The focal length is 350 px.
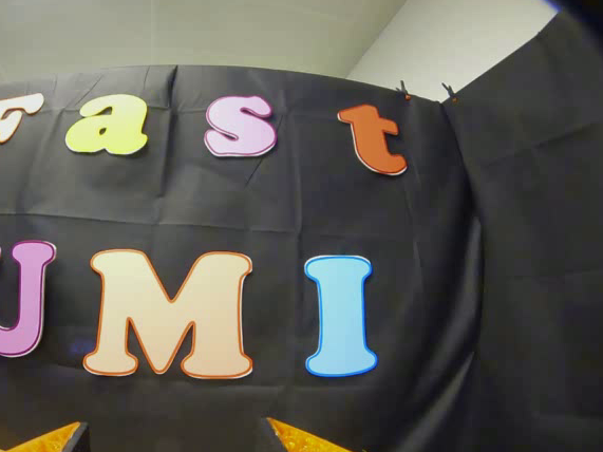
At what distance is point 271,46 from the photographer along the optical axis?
218.1 centimetres

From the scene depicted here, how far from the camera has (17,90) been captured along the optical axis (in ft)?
2.64

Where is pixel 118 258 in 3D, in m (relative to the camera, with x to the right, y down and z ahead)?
(-0.406, 0.076, 0.674)

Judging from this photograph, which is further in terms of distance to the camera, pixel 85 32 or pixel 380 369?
pixel 85 32

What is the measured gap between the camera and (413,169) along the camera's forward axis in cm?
102.3

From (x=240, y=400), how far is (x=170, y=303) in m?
0.30

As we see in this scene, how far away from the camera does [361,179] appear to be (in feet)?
3.15

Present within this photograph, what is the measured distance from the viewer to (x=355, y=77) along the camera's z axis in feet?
7.85

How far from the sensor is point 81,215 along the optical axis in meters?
0.69

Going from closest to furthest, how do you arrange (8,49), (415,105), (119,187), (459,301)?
(119,187), (459,301), (415,105), (8,49)

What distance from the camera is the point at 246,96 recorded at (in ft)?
3.24

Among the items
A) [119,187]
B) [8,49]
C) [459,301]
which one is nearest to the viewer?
[119,187]

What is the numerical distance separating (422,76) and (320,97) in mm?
936

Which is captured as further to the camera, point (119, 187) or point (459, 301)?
point (459, 301)

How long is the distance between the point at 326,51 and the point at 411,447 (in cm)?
260.8

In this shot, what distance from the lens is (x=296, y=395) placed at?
0.69 metres

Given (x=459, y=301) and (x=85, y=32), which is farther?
(x=85, y=32)

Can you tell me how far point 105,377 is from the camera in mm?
565

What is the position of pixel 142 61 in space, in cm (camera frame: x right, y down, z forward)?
(-104.1, -147.9, 211.0)

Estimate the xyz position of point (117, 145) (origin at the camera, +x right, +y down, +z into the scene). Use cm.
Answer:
(-47.4, -26.9, 80.4)

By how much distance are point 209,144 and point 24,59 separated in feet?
7.44

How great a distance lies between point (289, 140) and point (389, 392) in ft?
2.62

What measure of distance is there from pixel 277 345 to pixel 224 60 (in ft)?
7.74
